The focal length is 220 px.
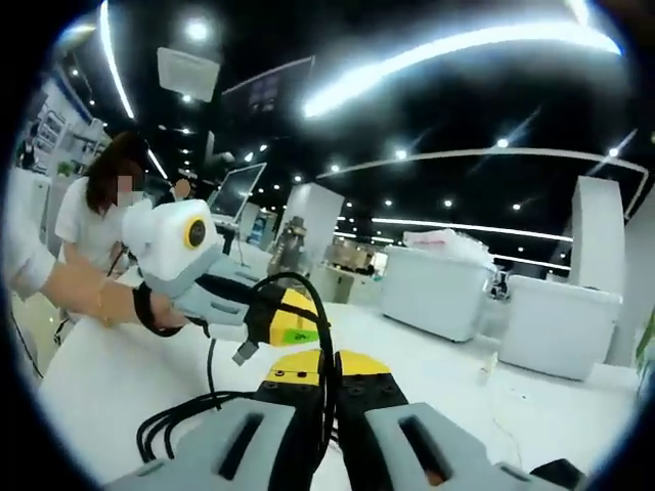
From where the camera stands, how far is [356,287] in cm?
329.9

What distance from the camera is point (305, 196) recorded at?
212.47 inches

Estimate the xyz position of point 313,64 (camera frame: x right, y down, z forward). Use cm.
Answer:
(-8.7, -66.2, 58.2)

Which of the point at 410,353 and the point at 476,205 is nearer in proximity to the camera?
the point at 410,353

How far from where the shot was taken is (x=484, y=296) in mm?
602

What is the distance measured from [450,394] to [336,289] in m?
3.815

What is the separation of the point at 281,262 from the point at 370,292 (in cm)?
268.3

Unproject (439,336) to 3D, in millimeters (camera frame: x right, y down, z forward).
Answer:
(358, 317, 654)

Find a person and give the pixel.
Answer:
[97,205]

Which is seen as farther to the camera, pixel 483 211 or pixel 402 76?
pixel 483 211

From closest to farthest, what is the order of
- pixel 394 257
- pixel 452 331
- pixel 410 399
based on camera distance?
pixel 410 399 → pixel 452 331 → pixel 394 257

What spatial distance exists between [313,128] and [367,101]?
122.1cm

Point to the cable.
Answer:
[174,419]

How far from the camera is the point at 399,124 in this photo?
264.7cm

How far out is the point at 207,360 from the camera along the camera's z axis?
0.206 metres

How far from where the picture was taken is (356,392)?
6.5cm

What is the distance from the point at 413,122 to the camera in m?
2.494

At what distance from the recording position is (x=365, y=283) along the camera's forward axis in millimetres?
3194

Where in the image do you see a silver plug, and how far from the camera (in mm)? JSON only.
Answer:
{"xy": [244, 353], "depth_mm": 167}

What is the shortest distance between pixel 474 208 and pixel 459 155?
1902mm
